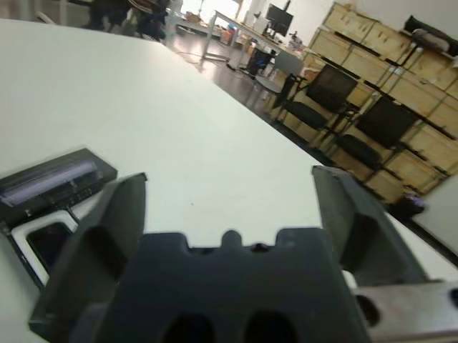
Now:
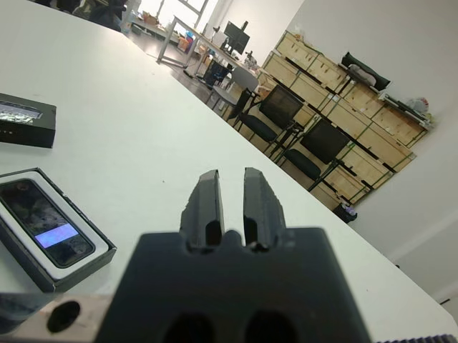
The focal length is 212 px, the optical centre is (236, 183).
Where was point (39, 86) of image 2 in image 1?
[79, 116]
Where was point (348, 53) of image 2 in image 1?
[412, 16]
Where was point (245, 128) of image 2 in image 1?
[291, 116]
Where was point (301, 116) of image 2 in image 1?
[356, 96]
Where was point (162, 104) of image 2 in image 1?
[195, 113]
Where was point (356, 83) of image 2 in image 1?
[424, 50]
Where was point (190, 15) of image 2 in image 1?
[231, 5]
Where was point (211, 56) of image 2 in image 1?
[253, 44]
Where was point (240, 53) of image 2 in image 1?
[284, 35]
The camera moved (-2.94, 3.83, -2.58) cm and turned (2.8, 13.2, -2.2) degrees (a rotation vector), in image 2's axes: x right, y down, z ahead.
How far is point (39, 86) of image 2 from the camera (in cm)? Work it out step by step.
Match in image 1: (79, 116)
Lens distortion: too large to triangulate
Depth ≈ 30.0 cm
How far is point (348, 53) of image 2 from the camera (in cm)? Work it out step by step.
Match in image 1: (412, 16)
Lens distortion: too large to triangulate
Depth ≈ 265.0 cm
